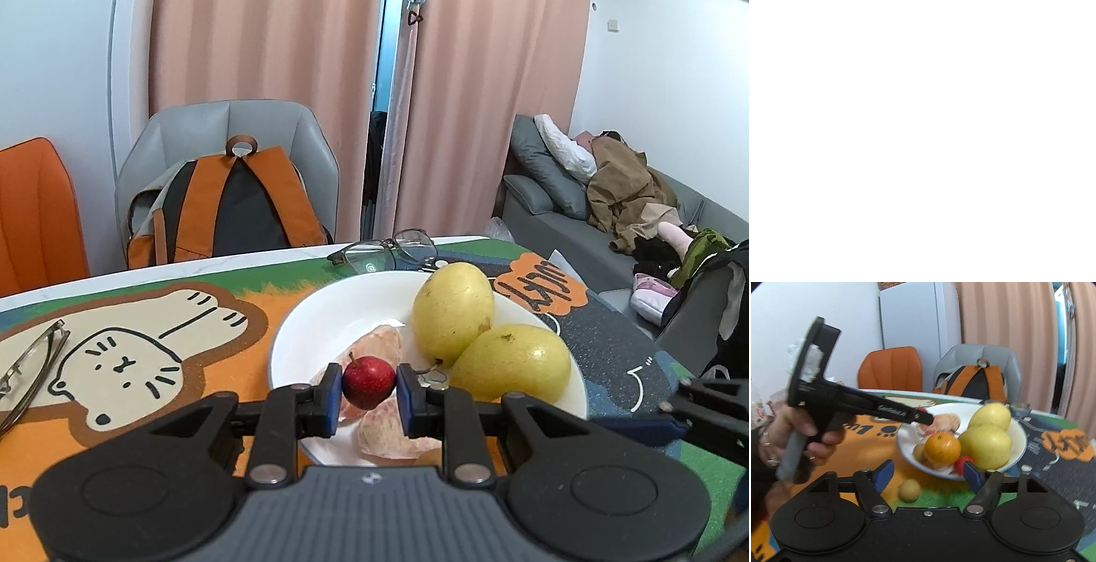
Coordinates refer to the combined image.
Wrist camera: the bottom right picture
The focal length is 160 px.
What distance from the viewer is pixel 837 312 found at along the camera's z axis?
738 mm

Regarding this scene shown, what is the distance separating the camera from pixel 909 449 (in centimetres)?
23.0

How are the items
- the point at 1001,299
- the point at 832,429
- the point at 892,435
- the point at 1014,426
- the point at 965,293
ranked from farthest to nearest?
the point at 965,293, the point at 1001,299, the point at 892,435, the point at 1014,426, the point at 832,429

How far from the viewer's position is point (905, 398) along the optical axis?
504mm

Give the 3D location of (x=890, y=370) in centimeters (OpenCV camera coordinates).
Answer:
(-27.3, -38.5, 109.3)

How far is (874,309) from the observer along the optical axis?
3.262 feet

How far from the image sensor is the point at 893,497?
0.19 m

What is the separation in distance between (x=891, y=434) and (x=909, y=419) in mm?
166

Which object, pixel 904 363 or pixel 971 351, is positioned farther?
pixel 904 363

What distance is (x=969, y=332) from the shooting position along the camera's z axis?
1.25 meters

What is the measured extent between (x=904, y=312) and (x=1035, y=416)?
3.631 ft

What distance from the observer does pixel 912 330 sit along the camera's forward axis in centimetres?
101.1

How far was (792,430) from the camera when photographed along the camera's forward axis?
0.412ft

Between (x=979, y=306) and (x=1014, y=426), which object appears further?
(x=979, y=306)

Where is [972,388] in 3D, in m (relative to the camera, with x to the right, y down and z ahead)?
(0.191, -0.153, 0.665)

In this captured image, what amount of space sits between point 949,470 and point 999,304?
4.862 ft

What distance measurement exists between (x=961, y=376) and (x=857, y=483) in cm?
70.9
